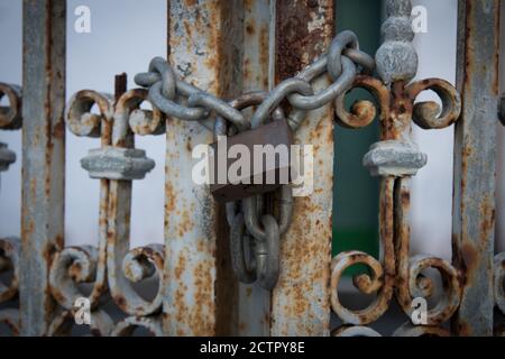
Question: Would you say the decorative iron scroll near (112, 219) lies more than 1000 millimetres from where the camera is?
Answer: no

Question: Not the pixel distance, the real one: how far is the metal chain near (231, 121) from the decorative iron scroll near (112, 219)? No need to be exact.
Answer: Roughly 136 millimetres.

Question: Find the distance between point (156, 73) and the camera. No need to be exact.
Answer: Estimated at 521 millimetres.

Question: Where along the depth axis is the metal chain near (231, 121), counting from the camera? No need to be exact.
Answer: It's roughly 490 millimetres from the lens.

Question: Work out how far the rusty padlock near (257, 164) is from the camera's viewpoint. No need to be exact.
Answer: Estimated at 473 millimetres.

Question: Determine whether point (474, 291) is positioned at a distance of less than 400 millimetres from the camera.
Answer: no

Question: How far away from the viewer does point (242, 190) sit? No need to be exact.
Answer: About 483 millimetres.

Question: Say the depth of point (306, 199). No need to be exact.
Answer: Somewhere near 520 millimetres.

